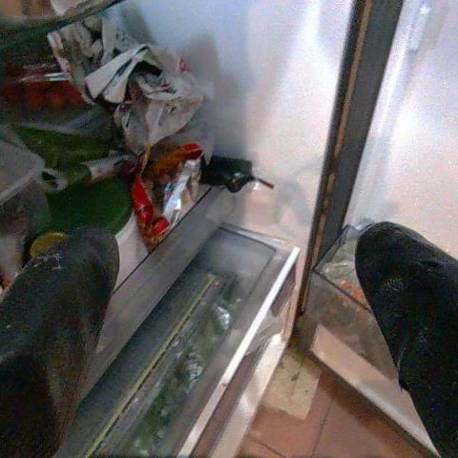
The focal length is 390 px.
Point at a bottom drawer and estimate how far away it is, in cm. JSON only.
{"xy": [152, 405], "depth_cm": 46.7}
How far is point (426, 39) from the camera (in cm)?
32.1
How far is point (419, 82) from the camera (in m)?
0.345
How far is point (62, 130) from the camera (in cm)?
42.4
